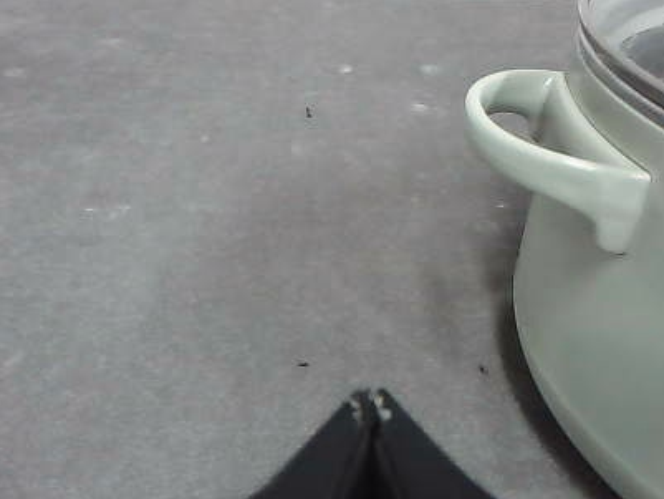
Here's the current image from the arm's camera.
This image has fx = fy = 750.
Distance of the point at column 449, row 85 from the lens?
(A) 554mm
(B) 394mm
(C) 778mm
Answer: A
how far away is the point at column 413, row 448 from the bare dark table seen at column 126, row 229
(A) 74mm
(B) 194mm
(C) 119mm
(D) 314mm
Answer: D
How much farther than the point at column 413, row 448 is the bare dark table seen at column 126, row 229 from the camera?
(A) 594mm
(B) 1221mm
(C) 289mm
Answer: C
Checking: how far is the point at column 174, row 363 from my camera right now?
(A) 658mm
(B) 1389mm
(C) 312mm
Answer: C
